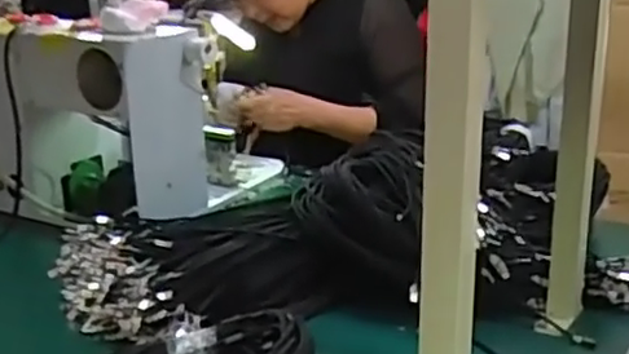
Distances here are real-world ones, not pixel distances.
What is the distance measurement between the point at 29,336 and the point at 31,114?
365mm

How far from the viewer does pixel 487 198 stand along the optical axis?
989 mm

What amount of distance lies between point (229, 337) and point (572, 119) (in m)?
0.402

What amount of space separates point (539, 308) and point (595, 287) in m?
0.067

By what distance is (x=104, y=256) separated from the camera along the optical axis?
0.896m

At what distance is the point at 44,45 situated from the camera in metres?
1.131

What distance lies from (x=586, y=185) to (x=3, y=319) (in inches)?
36.31

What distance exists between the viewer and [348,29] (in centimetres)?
148.3

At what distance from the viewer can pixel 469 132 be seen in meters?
0.524

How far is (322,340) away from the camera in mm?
857

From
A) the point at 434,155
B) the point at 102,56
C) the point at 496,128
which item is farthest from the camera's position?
the point at 496,128

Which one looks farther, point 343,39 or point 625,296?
point 343,39

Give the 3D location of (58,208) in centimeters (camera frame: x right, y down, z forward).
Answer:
(-38.4, 4.8, 119.4)

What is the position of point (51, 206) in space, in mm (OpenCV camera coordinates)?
(-396, 44, 1197)

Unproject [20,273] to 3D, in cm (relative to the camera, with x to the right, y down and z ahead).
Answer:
(-45.5, 14.9, 122.7)

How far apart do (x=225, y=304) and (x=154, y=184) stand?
29.9cm

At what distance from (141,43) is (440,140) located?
0.612 metres

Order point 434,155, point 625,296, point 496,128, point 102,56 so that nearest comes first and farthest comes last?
point 434,155
point 625,296
point 102,56
point 496,128

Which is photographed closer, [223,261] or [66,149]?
[223,261]

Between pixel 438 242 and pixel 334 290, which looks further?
pixel 334 290

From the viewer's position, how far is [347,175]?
0.954 metres

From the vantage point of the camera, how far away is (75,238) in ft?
3.297

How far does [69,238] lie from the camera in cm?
100.7
